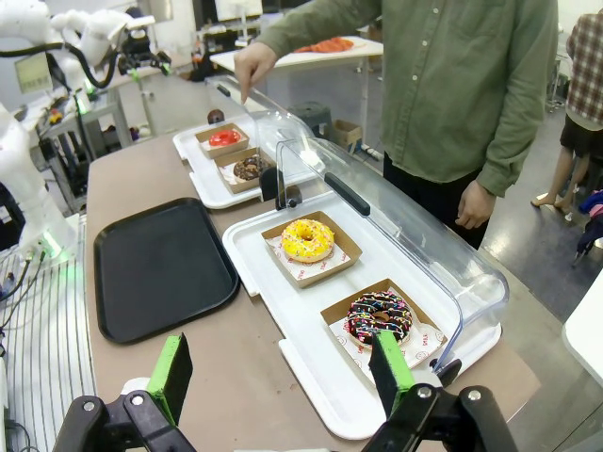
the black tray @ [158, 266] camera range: 61.8 cm
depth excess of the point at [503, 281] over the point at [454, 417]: 28.5 cm
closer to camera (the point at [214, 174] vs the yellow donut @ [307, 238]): the yellow donut @ [307, 238]
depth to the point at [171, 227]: 70.3 cm
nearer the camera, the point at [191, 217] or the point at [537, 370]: the point at [191, 217]
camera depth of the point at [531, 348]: 114.6 cm
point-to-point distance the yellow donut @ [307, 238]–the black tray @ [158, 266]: 29.2 cm
